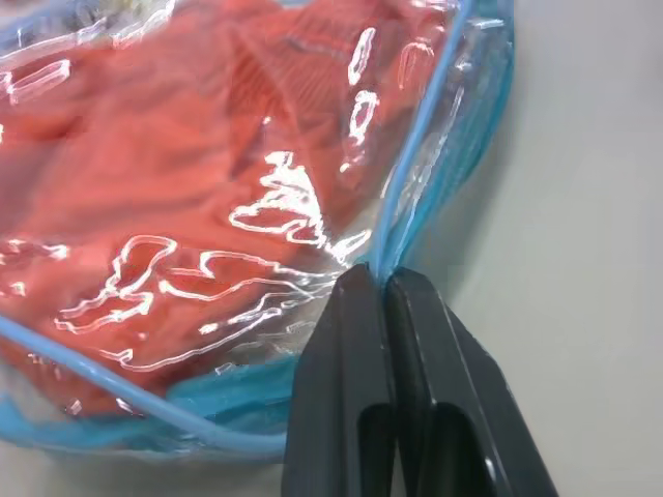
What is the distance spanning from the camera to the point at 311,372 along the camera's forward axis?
6.5 cm

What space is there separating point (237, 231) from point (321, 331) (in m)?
0.052

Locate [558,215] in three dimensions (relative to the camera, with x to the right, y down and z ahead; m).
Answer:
(0.070, -0.011, 0.125)

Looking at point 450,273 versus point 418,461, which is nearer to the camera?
point 418,461

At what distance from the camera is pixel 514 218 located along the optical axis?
12.7 cm

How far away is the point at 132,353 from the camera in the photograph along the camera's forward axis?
0.094m

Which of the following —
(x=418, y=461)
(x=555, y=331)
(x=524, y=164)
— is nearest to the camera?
(x=418, y=461)

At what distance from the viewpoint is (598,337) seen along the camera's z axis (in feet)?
0.325

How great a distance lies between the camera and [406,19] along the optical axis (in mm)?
151

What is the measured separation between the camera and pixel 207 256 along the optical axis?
0.109 metres

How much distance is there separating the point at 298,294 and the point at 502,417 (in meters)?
0.058

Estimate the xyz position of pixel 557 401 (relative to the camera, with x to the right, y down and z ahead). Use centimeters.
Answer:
(5.1, 3.4, 9.2)

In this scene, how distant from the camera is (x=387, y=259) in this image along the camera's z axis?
0.300ft

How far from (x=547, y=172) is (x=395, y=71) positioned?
62 millimetres

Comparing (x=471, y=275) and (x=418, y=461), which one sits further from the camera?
(x=471, y=275)

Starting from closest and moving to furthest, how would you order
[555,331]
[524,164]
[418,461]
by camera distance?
[418,461], [555,331], [524,164]

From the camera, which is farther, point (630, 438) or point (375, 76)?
point (375, 76)

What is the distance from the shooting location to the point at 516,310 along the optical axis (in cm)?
10.8

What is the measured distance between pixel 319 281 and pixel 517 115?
0.349ft

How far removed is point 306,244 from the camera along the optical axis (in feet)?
0.367

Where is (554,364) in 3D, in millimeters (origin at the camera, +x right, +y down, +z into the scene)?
(54, 28, 97)

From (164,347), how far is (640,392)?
0.108 meters
